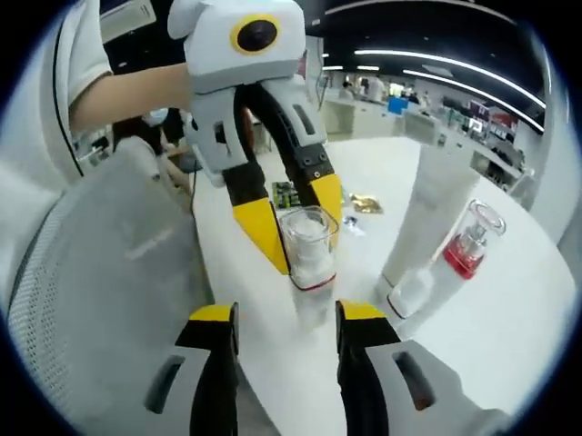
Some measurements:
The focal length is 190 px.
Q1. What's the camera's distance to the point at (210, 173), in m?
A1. It's about 0.105 metres away.

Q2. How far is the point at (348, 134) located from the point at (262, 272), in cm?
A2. They're about 325.4 centimetres apart.

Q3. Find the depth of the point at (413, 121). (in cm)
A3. The depth is 147.9 centimetres.

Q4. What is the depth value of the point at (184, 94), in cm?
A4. Estimated at 13.0 centimetres.

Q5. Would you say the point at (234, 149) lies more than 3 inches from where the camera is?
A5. yes

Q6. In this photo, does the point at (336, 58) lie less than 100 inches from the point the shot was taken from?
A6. no

